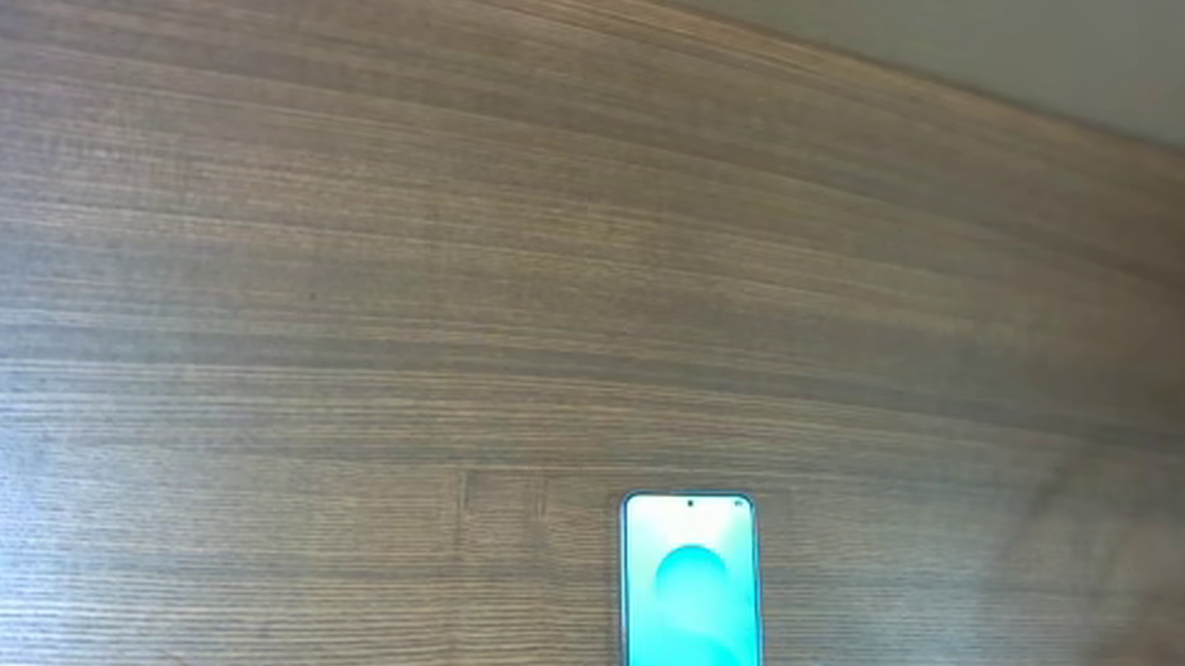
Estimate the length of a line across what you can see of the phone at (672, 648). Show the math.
True span ≈ 6.9 cm
Edge pixels: (622, 650), (760, 647)
Span in the image = √((760 − 622)² + (650 − 647)²) = 138 px
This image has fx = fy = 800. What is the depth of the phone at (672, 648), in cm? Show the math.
Depth = focal length × true span ÷ span in the image = 800 × 6.9 ÷ 138 = 40.0 cm
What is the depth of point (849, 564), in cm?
43.2
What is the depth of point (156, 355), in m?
0.336
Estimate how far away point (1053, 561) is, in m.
0.482
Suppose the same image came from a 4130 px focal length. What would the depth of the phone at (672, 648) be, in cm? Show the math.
Depth = focal length × true span ÷ span in the image = 4130 × 6.9 ÷ 138 = 206.5 cm
